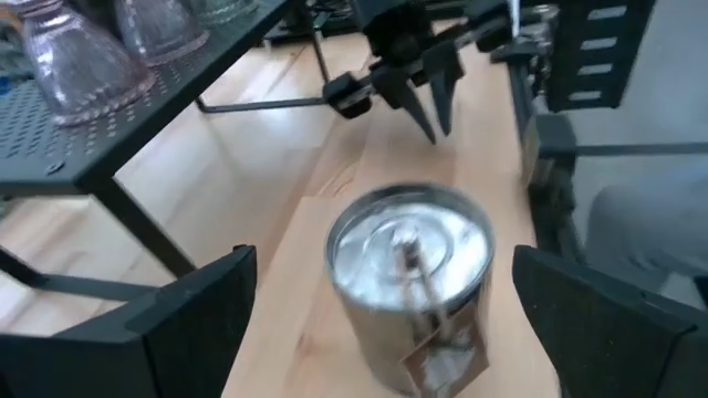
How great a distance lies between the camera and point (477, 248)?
155 mm

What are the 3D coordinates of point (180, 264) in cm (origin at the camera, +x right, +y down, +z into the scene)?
(-11.7, 4.1, 23.7)

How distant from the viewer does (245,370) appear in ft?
0.737

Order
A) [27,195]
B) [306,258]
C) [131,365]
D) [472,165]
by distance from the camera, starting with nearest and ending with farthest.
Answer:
[131,365] < [27,195] < [306,258] < [472,165]

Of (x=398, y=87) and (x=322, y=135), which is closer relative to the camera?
(x=398, y=87)

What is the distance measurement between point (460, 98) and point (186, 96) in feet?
0.999

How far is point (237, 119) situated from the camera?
47.8 cm

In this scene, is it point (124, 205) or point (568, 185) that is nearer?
point (124, 205)

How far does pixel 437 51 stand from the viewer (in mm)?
319

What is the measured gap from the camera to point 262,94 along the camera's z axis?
523mm

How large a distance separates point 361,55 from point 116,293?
1.522ft

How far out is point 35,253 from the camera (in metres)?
0.350

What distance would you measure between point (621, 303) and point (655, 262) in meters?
0.606

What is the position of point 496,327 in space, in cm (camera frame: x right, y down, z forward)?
(8.6, 7.7, 21.9)

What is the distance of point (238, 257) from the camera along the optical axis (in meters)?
0.096

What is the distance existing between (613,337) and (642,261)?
1.999 ft

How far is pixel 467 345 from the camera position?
0.532ft
